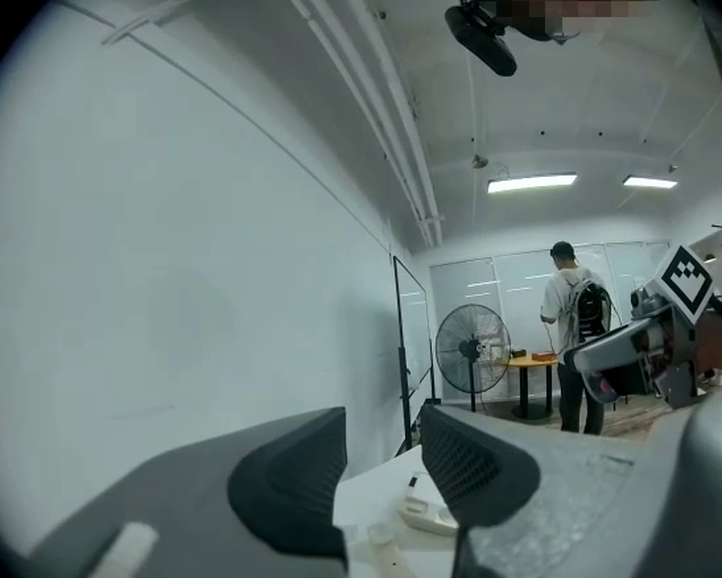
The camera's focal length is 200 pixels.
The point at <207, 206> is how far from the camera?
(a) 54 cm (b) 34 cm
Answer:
(a)
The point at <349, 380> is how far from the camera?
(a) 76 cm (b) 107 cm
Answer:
(b)
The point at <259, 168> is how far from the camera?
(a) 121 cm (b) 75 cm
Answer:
(b)
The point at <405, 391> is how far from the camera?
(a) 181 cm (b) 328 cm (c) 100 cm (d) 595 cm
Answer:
(c)
